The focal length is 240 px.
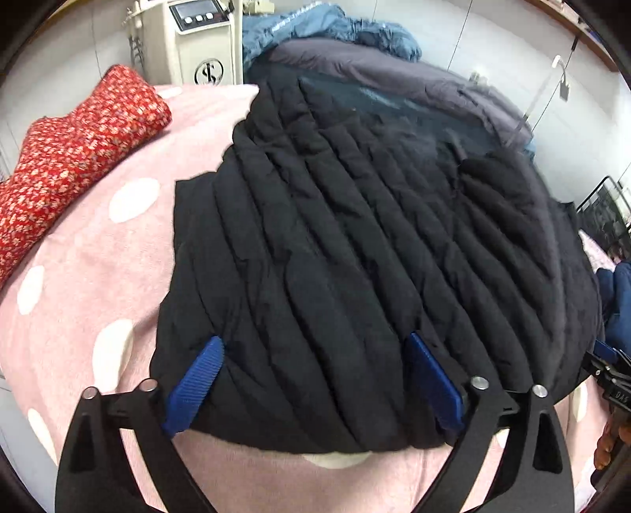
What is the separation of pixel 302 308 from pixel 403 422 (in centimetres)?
8.1

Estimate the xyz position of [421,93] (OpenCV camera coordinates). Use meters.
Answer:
(0.364, -0.581, 0.608)

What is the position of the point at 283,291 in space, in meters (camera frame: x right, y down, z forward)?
(-0.015, 0.013, 0.116)

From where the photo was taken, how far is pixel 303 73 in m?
0.858

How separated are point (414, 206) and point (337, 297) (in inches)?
3.21

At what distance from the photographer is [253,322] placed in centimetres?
11.2

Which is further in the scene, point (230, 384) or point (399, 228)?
point (399, 228)

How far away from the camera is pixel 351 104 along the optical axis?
82.8 centimetres

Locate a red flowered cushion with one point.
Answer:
[79, 158]

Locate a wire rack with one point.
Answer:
[603, 205]

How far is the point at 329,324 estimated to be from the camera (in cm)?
10.6

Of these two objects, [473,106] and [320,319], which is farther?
[473,106]

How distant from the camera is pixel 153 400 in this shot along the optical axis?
0.053m

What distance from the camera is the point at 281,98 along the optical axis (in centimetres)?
15.7

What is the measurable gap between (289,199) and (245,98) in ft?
1.246

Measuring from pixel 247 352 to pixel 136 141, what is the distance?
1.124ft

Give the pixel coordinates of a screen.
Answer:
(197, 9)

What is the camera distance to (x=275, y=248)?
12.3 centimetres

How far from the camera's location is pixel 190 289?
11.5 centimetres

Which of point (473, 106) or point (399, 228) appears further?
point (473, 106)

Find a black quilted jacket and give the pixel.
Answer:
[375,257]
